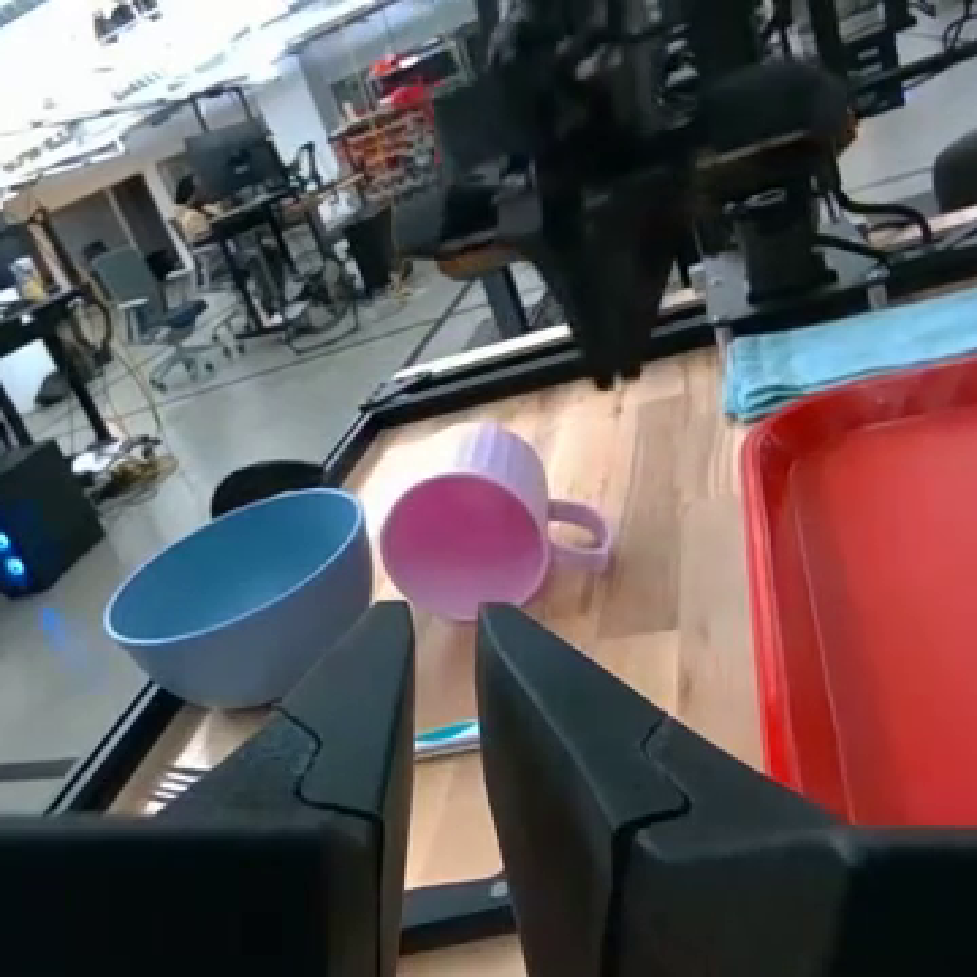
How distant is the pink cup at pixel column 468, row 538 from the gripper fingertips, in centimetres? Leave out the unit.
34.0

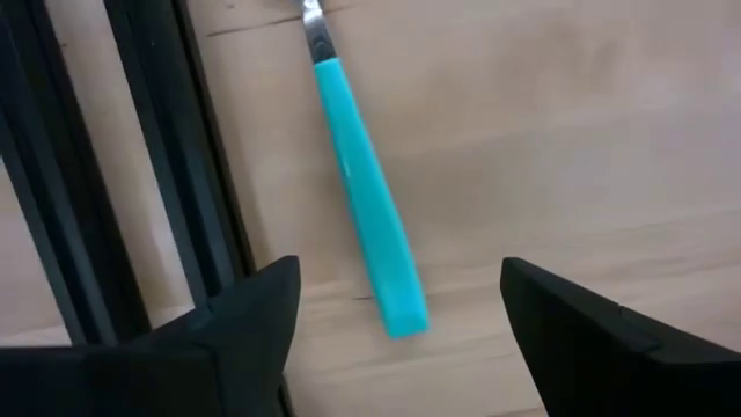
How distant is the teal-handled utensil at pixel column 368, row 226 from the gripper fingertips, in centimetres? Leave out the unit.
4.0

